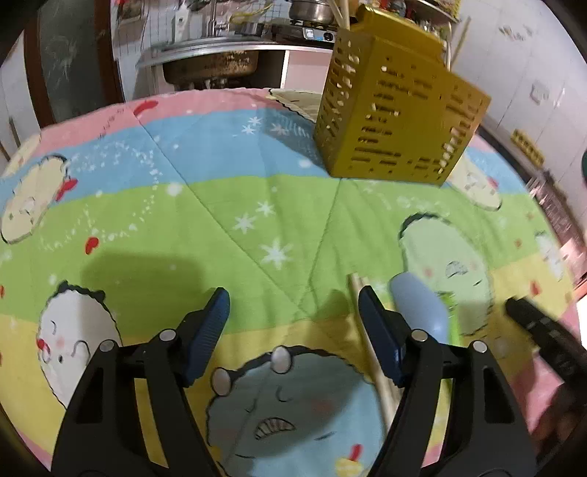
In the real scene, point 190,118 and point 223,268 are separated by 18.8 cm, point to point.
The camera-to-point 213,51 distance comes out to 59.3 cm.
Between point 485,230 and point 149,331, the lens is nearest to point 149,331.
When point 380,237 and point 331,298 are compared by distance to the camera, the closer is point 331,298.
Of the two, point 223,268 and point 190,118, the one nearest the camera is point 223,268.
